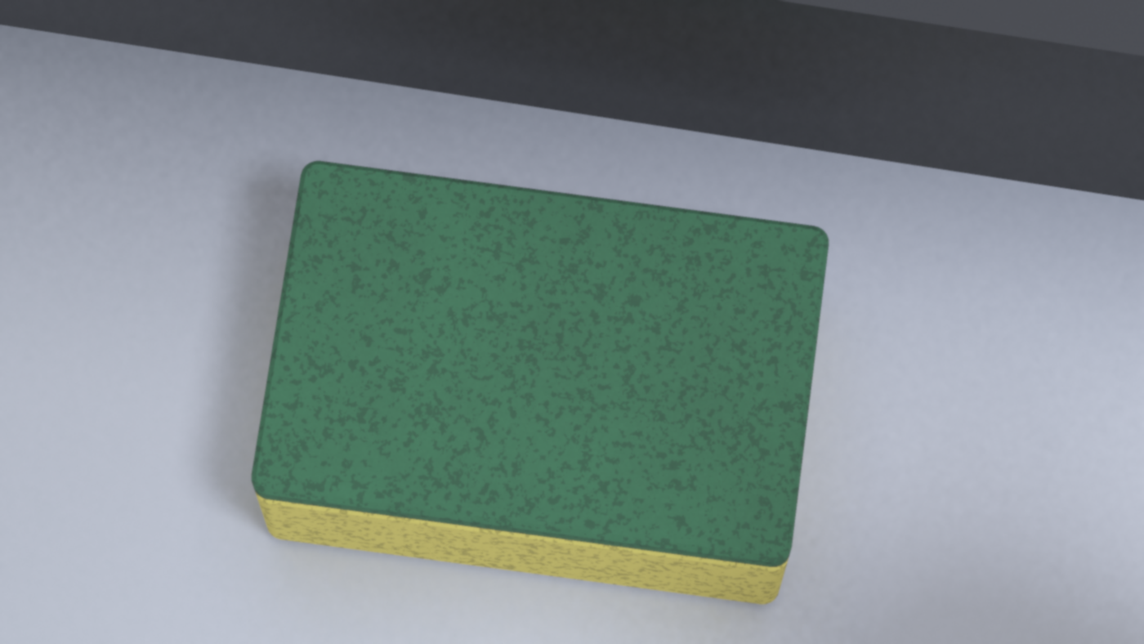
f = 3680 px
In this image, the depth of the sponge near [540, 382] is roughly 0.648 metres.
The surface at [358, 277] sits 0.653 metres from the camera.
As the crow flies, the surface at [897, 280] to the sponge near [540, 382] is 0.084 metres.
The surface at [485, 237] is at a depth of 0.655 metres.
From the viewpoint of this photo, the surface at [476, 287] is 0.652 metres away.
The picture puts the surface at [865, 115] at a depth of 0.678 metres.
The surface at [476, 287] lies at a distance from the surface at [358, 277] of about 0.021 metres.
A string stretched from the surface at [485, 237] to the surface at [865, 115] would measure 0.077 metres.
